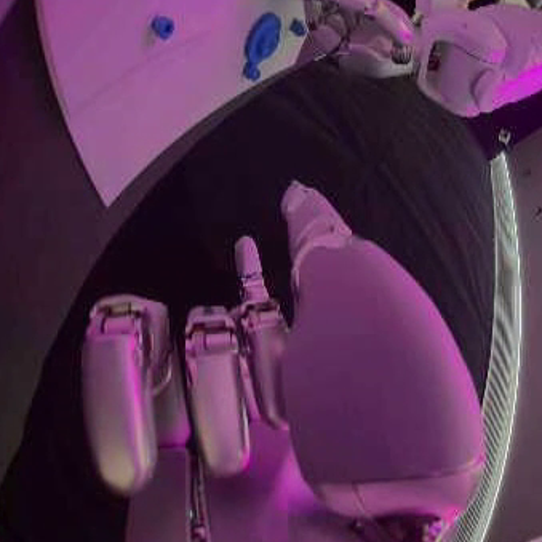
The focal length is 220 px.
**Question:** What depth does the camera see the spot at pixel x=376, y=221 at?
(1) 2.012 m
(2) 0.767 m
(3) 1.242 m
(4) 3.260 m
**Answer:** (2)

**Question:** How far is the spot at pixel x=470, y=221 from me, looking through this camera?
(1) 1.680 m
(2) 2.543 m
(3) 0.733 m
(4) 1.109 m
**Answer:** (4)

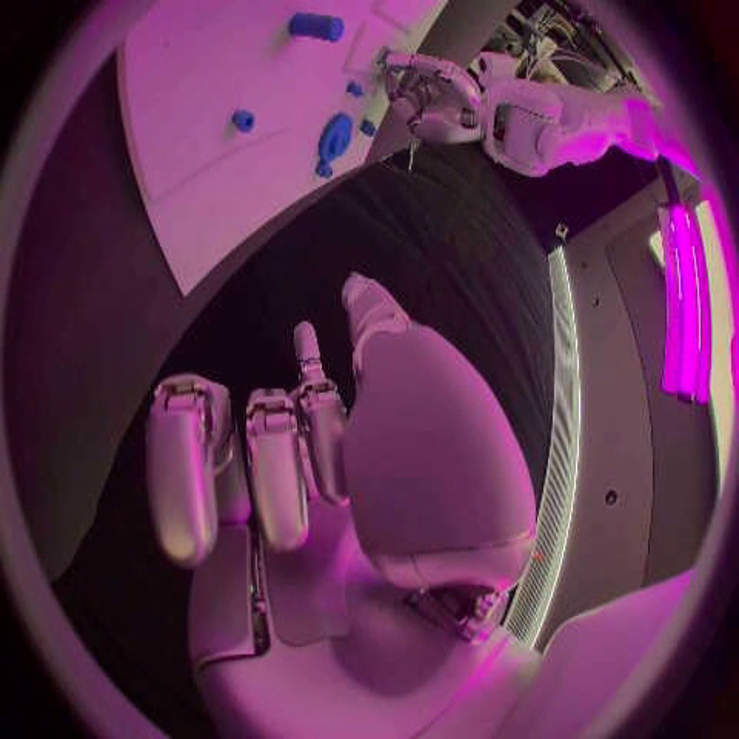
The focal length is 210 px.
**Question:** What depth does the camera see the spot at pixel x=510, y=388 at?
(1) 0.959 m
(2) 0.545 m
**Answer:** (1)

**Question:** How far is the spot at pixel x=382, y=190 from me, looking through this camera?
(1) 1.486 m
(2) 0.789 m
**Answer:** (2)

